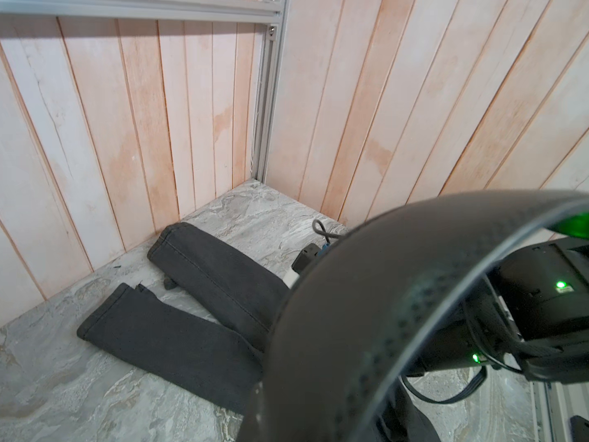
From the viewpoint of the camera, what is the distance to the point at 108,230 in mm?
449

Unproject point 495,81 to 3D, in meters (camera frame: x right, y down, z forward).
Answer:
(0.331, -0.215, 0.500)

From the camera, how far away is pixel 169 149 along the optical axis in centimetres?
50.7

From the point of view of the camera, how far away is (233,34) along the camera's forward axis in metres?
0.541

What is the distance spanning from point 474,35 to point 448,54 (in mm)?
39

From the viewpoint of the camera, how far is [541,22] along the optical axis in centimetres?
44.9

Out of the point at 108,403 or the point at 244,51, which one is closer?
the point at 108,403

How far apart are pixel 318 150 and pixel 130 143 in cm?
42.1

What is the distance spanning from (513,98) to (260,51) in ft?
1.590

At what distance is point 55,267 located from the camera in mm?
393

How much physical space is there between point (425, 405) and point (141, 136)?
591mm

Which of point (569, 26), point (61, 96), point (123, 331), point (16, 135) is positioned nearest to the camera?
point (16, 135)

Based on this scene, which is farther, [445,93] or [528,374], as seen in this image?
[445,93]

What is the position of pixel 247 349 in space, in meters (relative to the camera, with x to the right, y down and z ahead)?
(-0.070, 0.177, 0.394)

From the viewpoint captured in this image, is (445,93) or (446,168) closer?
(445,93)

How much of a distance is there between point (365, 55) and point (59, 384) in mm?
708

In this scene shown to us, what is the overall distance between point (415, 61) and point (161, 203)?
21.27 inches

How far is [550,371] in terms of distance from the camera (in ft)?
0.642

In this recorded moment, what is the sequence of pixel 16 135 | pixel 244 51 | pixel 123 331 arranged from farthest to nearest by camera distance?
pixel 244 51 → pixel 123 331 → pixel 16 135

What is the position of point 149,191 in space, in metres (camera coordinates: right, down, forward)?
(-0.273, -0.051, 0.499)

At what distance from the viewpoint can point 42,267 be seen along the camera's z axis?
1.234 feet

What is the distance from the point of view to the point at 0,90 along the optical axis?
0.922 feet

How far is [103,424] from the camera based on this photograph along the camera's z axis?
0.994 feet
